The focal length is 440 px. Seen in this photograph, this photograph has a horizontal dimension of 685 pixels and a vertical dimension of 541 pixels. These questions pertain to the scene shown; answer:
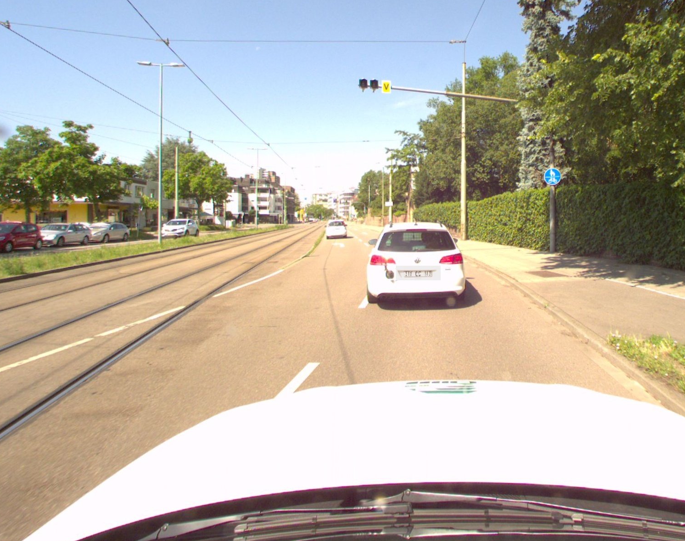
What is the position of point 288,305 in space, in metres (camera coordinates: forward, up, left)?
(8.39, -0.57, 0.84)

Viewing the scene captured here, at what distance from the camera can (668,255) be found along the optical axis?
9527mm

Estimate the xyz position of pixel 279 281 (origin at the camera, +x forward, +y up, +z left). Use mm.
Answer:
(11134, -220, 1352)

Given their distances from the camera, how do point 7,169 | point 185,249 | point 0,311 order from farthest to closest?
1. point 7,169
2. point 185,249
3. point 0,311

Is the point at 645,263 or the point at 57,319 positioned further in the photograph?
the point at 645,263

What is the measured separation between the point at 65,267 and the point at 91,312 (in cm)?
803

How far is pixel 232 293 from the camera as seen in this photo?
392 inches

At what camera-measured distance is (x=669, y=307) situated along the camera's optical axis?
5.84 meters

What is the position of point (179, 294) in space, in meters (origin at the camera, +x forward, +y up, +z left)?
(9.99, -0.42, 3.13)

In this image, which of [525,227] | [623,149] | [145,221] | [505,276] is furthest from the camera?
[145,221]

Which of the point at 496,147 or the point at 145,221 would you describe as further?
the point at 145,221

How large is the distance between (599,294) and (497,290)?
6.41 ft

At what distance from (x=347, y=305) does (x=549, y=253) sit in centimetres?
914

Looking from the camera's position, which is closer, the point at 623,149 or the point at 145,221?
the point at 623,149

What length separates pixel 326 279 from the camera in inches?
441

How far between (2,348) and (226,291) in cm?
422

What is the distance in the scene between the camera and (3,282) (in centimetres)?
1268

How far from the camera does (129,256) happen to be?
1954 centimetres

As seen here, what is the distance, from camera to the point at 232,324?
23.0 ft

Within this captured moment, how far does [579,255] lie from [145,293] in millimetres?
11642

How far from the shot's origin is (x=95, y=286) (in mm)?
11635

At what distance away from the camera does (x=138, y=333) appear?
696 centimetres

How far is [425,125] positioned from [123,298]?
3507 centimetres
